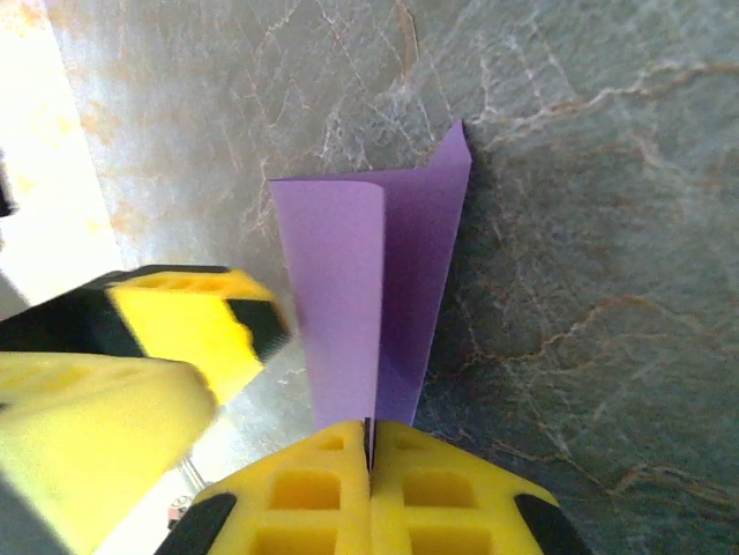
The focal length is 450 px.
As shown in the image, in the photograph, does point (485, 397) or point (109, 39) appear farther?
point (109, 39)

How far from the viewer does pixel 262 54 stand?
12.9 centimetres

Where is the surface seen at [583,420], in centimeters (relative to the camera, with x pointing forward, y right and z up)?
(7.3, 3.4, -2.4)

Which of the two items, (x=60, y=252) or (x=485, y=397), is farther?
(x=60, y=252)

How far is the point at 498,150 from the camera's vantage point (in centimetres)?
7.3

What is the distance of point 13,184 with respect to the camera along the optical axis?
577 millimetres

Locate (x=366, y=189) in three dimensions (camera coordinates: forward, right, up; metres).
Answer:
(0.095, -0.002, 0.018)

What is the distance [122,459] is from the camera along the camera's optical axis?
88 mm

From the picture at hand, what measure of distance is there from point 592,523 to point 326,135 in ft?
0.325

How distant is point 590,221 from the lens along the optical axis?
64 mm

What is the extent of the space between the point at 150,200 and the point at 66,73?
0.375 m

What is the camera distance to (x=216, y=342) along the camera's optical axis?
0.470ft

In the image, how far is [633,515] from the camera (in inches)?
2.77

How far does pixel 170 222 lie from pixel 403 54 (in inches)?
9.52

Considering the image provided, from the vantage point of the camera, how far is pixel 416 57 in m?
0.082

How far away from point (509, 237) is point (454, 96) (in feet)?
0.086

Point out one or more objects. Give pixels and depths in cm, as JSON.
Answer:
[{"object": "folded layers", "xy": [372, 289], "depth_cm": 10.3}]

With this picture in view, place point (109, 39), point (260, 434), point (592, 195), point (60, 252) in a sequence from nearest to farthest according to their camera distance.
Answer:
point (592, 195) → point (260, 434) → point (109, 39) → point (60, 252)
